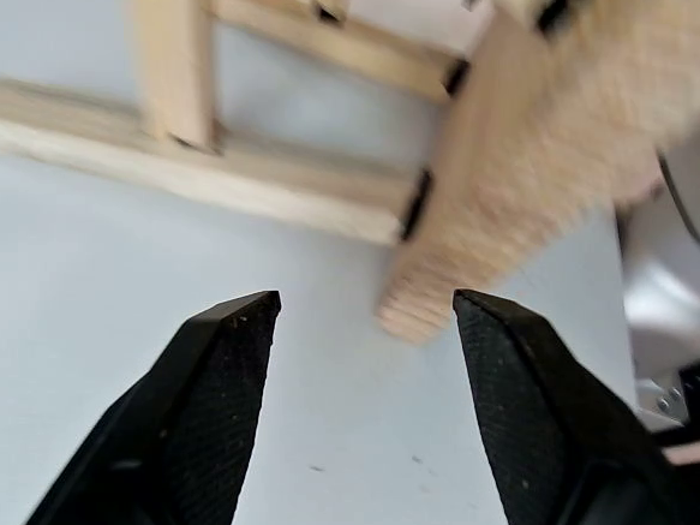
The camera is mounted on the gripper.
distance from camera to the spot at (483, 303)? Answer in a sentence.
In camera coordinates, the spot at (483, 303) has a depth of 8 cm.
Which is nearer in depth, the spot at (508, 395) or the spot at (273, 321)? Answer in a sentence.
In the depth comparison of the spot at (508, 395) and the spot at (273, 321), the closer one is the spot at (508, 395).
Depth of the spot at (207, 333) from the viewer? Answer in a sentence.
In this image, the depth of the spot at (207, 333) is roughly 7 cm.
